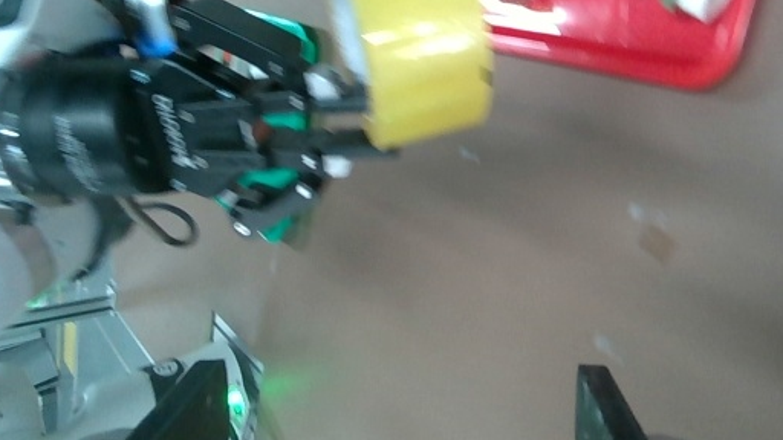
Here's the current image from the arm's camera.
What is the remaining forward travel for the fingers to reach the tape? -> Roughly 3.1 inches
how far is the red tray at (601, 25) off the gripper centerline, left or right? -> Right 6.0 inches
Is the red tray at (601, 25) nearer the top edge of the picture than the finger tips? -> Yes
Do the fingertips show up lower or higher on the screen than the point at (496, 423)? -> Higher
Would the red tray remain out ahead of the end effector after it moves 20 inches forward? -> No
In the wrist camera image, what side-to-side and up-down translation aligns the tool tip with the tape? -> Left 0.2 inches; up 4.2 inches
